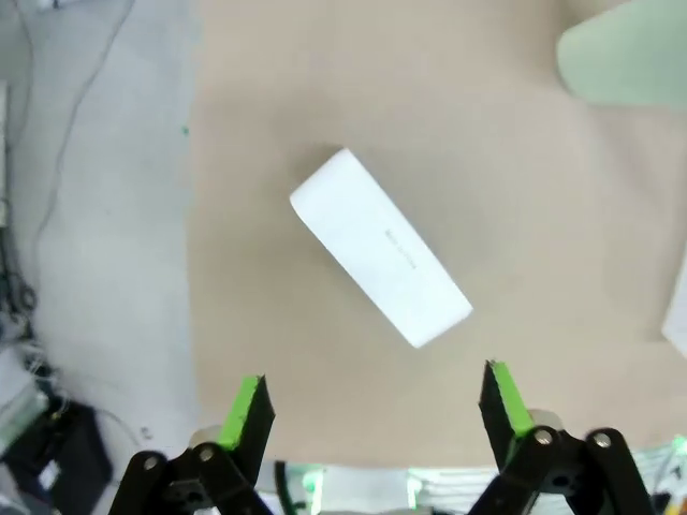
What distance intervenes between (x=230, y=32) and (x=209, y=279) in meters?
0.204

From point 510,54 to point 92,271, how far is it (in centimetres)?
142.8

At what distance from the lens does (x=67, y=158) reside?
3.532 feet

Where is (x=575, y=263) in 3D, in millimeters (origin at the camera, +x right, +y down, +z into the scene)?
(209, 0, 309)

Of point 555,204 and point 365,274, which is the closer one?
point 365,274

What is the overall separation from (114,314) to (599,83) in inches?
59.45

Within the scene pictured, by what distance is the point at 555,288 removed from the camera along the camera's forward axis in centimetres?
31.6

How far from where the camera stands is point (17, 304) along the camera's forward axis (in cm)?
126.6

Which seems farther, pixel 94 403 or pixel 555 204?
pixel 94 403

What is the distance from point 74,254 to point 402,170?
54.03 inches

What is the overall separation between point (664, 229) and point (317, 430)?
1.348ft

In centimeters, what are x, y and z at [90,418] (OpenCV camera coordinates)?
(-118.1, 72.4, 144.3)

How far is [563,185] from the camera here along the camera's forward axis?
28.8cm

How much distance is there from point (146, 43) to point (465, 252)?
3.881 feet

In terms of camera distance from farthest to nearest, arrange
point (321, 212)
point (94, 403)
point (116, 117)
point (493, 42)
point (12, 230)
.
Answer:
point (94, 403)
point (12, 230)
point (116, 117)
point (493, 42)
point (321, 212)

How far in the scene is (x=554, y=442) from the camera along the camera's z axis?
0.280ft

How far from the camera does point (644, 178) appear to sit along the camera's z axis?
283 millimetres

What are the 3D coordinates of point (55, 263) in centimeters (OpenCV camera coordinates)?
(-110.5, -0.1, 120.3)

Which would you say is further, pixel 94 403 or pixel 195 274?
pixel 94 403

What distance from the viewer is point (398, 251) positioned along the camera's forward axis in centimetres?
23.1

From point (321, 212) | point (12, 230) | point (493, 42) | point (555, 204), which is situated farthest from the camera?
point (12, 230)

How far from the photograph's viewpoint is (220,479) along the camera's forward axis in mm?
83

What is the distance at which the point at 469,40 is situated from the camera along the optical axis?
0.256 metres
